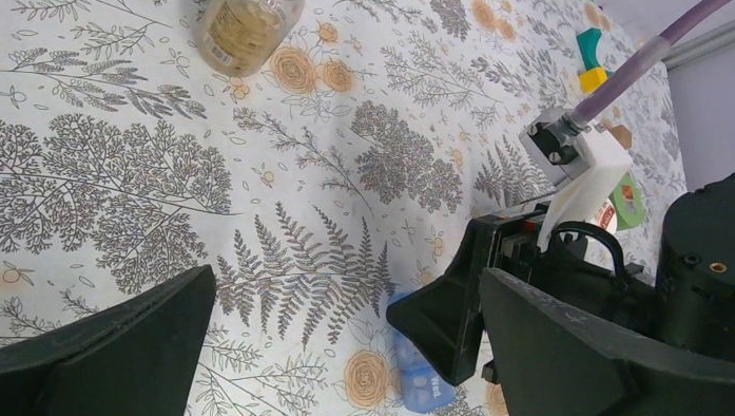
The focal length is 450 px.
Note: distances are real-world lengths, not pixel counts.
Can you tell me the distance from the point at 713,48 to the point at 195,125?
3.019ft

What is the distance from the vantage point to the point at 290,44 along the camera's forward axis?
1.173ft

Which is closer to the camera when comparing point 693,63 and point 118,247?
point 118,247

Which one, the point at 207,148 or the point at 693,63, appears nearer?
the point at 207,148

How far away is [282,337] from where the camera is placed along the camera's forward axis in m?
0.29

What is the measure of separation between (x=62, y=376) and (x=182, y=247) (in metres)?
0.21

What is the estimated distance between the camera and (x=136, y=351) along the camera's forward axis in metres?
0.09

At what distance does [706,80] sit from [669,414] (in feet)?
3.23

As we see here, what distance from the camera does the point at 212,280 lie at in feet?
0.48

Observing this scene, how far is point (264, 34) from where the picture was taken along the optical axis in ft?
0.92

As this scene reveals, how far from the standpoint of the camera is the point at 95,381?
0.257 ft

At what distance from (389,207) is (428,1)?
0.24 meters

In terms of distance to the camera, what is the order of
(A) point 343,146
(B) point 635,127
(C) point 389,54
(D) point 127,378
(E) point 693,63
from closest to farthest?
(D) point 127,378 < (A) point 343,146 < (C) point 389,54 < (B) point 635,127 < (E) point 693,63

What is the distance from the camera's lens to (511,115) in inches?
20.34

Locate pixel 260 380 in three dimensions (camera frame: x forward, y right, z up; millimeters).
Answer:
(278, -67, -108)

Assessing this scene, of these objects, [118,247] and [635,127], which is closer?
[118,247]

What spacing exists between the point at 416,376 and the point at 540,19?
51.3 cm

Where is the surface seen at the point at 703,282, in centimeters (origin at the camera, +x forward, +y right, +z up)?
(15.9, 11.6, -2.6)

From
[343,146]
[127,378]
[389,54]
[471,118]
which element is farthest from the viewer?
[471,118]

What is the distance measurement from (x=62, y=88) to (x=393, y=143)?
244 mm

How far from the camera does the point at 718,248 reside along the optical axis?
160 millimetres

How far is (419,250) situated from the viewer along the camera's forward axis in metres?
0.38

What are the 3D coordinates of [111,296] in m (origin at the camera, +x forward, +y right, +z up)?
(0.241, -0.141, -0.048)
